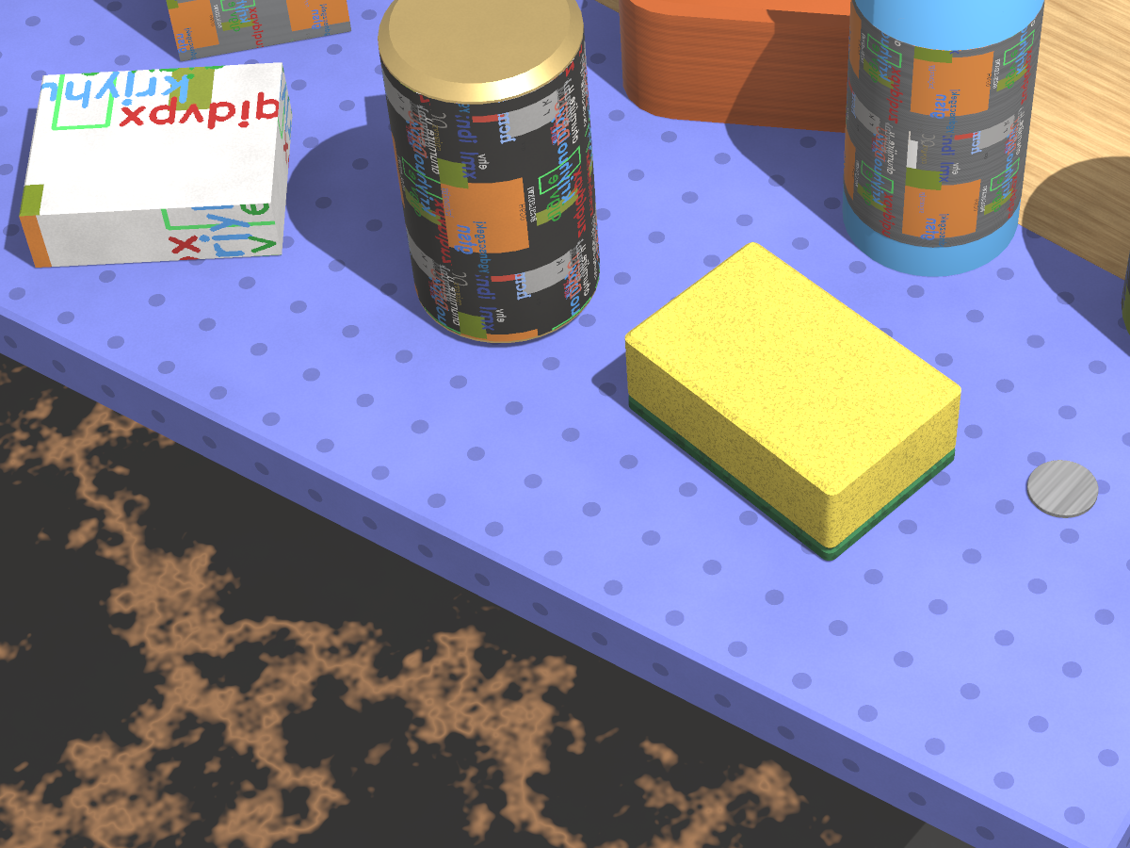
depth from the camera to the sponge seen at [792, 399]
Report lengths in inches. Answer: 31.4
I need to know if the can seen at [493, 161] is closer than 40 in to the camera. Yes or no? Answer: Yes
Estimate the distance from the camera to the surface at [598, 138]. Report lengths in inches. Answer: 36.6
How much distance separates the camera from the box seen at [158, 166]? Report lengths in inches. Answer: 35.2
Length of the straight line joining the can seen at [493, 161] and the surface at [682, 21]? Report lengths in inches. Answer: 5.3
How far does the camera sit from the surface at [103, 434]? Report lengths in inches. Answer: 67.2
